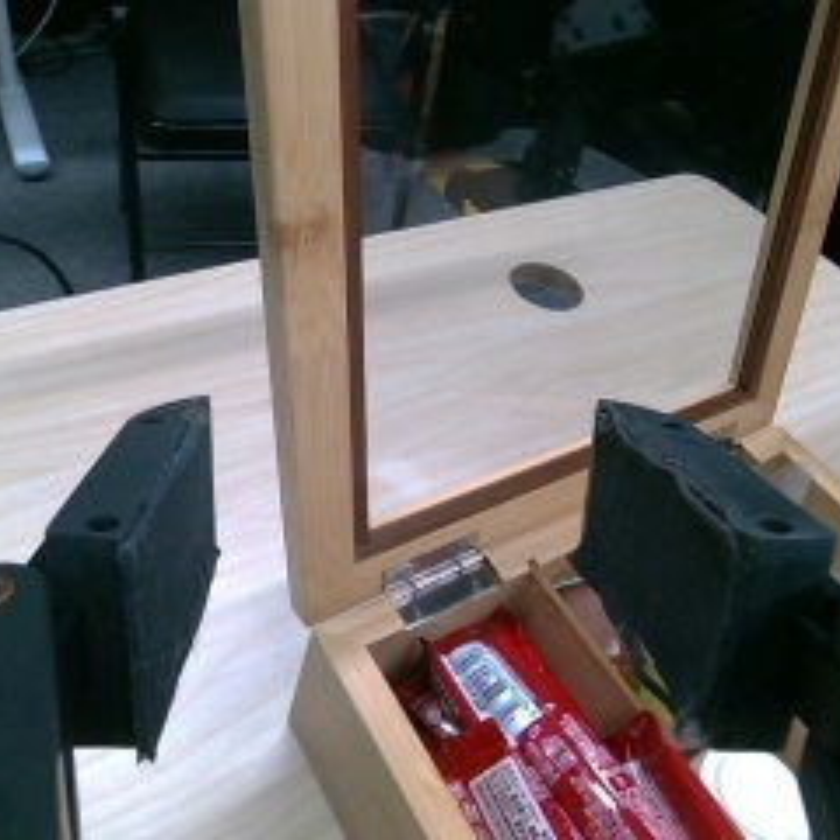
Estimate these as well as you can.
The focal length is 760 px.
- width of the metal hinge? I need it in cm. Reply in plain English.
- 1.8 centimetres wide.
